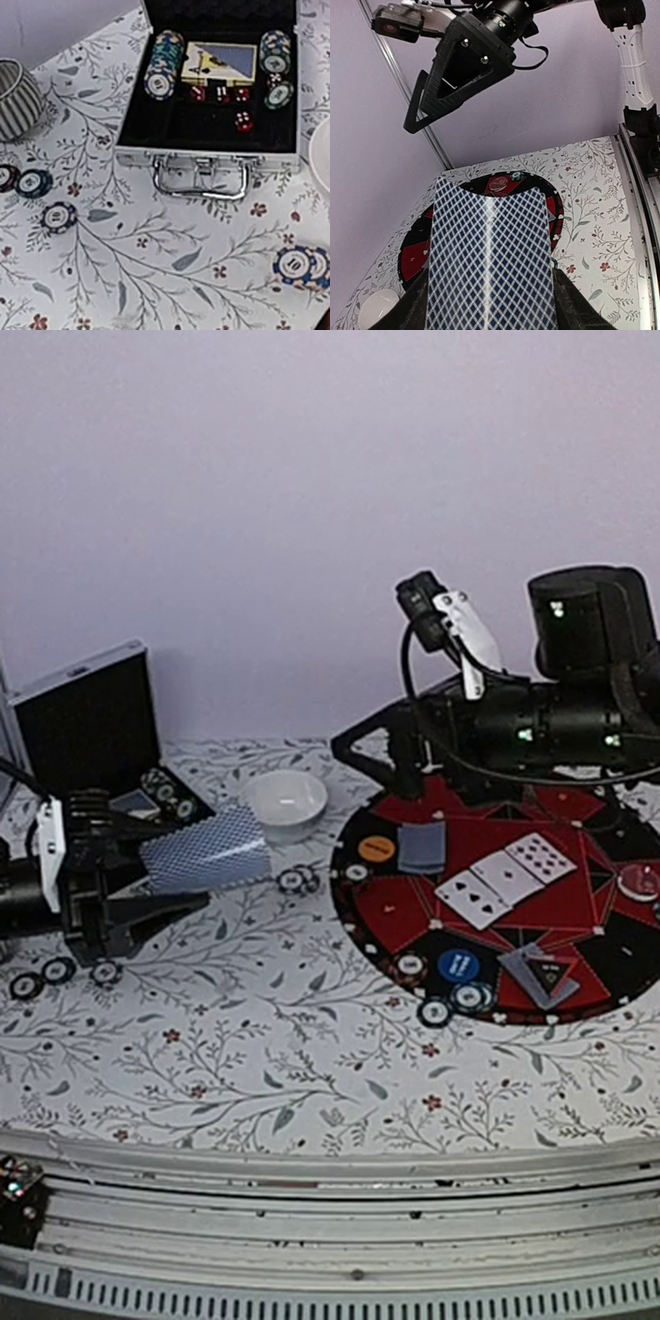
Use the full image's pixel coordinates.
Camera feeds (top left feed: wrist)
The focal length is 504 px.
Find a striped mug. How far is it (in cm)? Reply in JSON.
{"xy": [1, 100], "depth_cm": 58.7}
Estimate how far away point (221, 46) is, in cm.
63.8
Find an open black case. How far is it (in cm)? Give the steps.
Location: (210, 36)
Opposite edges: (149, 25), (296, 22)
Span in pixels = sqrt((296 - 149)^2 + (25 - 22)^2) = 147 px
Actual span ≈ 19.7 cm
Distance from the camera = focal length * actual span / span in pixels = 504 * 19.7 / 147 = 67.5 cm
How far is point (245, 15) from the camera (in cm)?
63.2
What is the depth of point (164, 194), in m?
0.54
